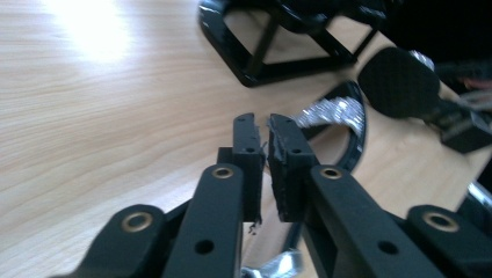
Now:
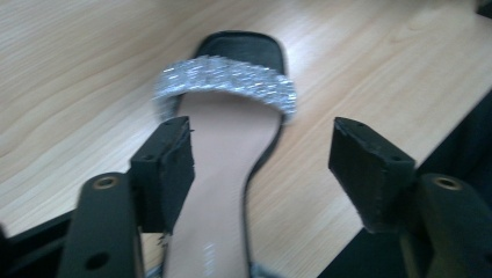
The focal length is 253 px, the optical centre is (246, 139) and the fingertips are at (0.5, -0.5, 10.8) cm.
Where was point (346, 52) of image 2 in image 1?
[369, 150]
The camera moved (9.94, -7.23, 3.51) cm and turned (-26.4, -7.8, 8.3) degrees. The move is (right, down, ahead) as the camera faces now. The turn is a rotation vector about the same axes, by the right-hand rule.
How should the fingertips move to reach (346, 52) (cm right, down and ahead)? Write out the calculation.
Match in image 1: (369, 150)
Lens distortion: small
Without the rotation = (369, 150) rotated by (26.4, 7.8, -8.3) degrees = (424, -3)
Parallax in x = 424 − 346 = 78 px
Pixels from centre = 424 − 246 = 178 px
Depth = (focal length × move right − pixels from centre × move ahead) ÷ parallax = (253 × 9.94 − 178 × 3.51) ÷ 78 = (2514.82 − 624.78) ÷ 78 = 1890.04 ÷ 78 = 24.2 cm
Right of the camera = (x − centre x) × depth ÷ focal length = (346 − 246) × 24.2 ÷ 253 = 9.6 cm
Down from the camera = (y − centre y) × depth ÷ focal length = (52 − 139) × 24.2 ÷ 253 = -8.3 cm
From the fingertips = (right, down, depth) − fingertips = (9.6, -8.3, 24.2) − (0.5, -0.5, 10.8) = (9.1, -7.8, 13.4) cm
Between the fingers? no
